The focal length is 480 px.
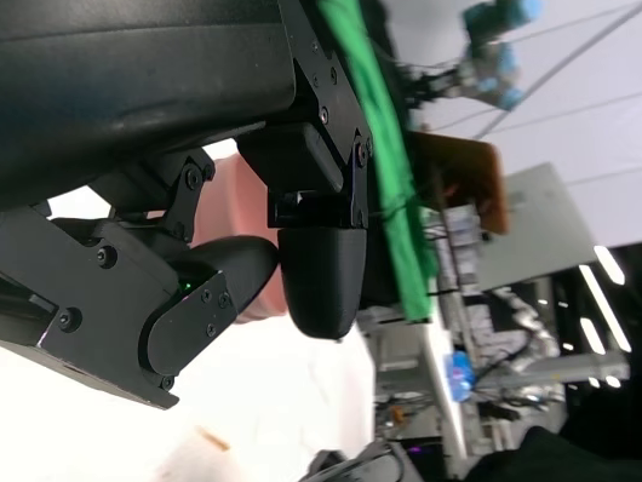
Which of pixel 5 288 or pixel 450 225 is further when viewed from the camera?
pixel 450 225

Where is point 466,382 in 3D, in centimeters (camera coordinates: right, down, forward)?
(50.6, 49.1, 169.1)

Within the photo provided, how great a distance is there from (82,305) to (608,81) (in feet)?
8.54

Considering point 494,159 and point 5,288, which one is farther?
point 494,159

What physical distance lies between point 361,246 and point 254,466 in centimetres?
33.8

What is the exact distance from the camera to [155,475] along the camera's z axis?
0.30 metres

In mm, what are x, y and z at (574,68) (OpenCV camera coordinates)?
(1143, -779, 2172)

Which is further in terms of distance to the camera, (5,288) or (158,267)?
(158,267)

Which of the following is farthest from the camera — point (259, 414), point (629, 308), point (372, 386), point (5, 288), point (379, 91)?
point (629, 308)

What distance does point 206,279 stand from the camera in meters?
0.11

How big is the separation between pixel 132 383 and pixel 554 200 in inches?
72.21

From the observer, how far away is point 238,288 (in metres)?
0.13

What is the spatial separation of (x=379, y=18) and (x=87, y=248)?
136.3 centimetres

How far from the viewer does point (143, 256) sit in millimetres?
94

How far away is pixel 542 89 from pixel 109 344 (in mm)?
2511

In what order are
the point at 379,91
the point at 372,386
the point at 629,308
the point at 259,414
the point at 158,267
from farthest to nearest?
the point at 629,308 > the point at 379,91 > the point at 372,386 > the point at 259,414 > the point at 158,267

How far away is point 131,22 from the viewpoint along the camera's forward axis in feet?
0.21

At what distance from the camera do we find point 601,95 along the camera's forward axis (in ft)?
7.31

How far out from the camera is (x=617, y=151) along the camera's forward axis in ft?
7.80

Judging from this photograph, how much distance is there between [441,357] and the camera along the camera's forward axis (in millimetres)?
1630

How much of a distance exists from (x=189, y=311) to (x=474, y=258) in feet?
3.93

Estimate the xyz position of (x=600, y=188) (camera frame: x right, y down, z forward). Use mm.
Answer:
(1437, -272, 2502)

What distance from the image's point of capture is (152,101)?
0.217 ft
